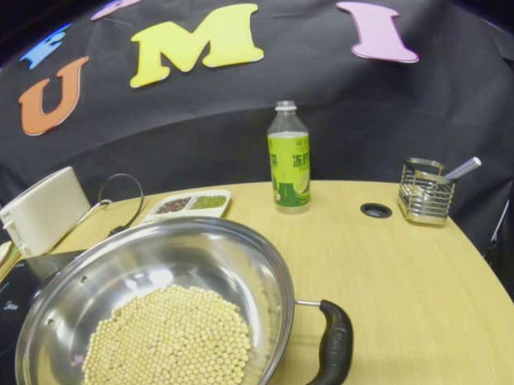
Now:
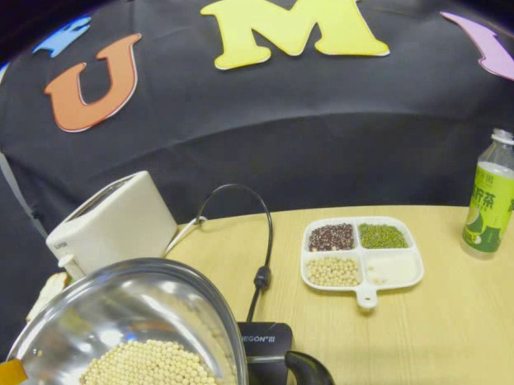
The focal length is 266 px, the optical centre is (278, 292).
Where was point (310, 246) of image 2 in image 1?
[155, 212]
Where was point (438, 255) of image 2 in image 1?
[247, 212]
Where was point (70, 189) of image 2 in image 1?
[25, 180]
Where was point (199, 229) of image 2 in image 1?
[103, 209]
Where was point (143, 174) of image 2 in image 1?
[68, 168]
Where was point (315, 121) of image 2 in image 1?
[195, 122]
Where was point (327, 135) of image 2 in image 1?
[203, 133]
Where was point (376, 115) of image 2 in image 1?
[244, 112]
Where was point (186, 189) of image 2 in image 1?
[104, 180]
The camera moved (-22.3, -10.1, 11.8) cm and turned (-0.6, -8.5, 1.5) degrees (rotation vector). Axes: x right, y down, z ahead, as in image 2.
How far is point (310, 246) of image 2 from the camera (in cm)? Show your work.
Same point in image 1: (155, 212)
Lens distortion: too large to triangulate
Estimated depth ≈ 37.8 cm
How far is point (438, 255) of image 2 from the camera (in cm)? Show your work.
Same point in image 1: (247, 212)
Lens distortion: too large to triangulate
Estimated depth ≈ 32.8 cm
